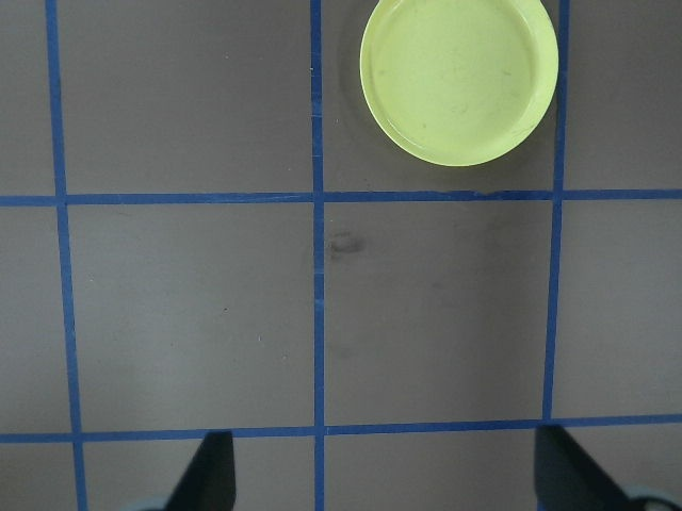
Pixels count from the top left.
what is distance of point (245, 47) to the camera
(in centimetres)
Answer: 46.1 centimeters
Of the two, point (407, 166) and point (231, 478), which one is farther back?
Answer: Point (407, 166)
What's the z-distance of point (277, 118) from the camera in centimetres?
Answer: 47.0 centimeters
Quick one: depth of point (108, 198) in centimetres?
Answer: 47.1 centimeters
